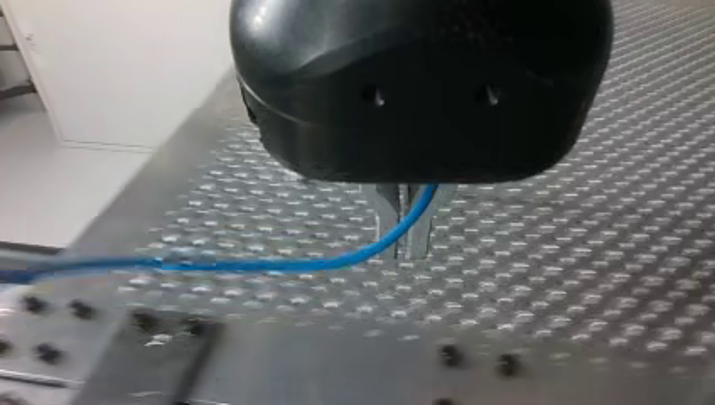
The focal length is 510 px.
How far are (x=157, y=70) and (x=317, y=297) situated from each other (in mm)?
1411

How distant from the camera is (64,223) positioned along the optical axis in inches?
57.46

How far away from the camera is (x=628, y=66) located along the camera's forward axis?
1.803ft

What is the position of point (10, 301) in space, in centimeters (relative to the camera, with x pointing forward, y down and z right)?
(31.1, 5.0, -21.4)

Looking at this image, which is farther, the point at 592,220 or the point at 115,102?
the point at 115,102

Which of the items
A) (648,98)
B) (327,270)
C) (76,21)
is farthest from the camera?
(76,21)

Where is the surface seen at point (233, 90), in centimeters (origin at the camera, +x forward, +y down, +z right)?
(52.1, -13.0, -13.2)

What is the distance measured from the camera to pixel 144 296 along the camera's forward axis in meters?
0.308

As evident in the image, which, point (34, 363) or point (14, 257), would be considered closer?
point (34, 363)

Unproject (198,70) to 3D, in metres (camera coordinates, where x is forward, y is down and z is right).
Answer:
(1.482, -0.428, -0.476)

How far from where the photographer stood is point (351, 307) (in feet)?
0.979

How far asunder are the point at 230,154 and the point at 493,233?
8.85 inches

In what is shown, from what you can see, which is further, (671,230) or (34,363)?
(671,230)

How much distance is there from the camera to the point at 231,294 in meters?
0.309

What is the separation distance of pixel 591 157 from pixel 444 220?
0.149m

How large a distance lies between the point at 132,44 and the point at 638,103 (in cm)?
139.1

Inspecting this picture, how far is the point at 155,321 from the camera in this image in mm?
286

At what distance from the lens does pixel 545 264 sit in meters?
0.324

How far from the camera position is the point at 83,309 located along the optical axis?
11.69 inches

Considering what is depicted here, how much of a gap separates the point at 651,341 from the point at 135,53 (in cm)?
154.4

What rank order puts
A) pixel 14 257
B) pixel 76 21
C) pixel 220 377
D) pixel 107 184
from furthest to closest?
pixel 107 184 > pixel 76 21 > pixel 14 257 > pixel 220 377

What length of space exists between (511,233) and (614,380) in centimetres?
11.6

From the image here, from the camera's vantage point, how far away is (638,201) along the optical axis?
372 millimetres
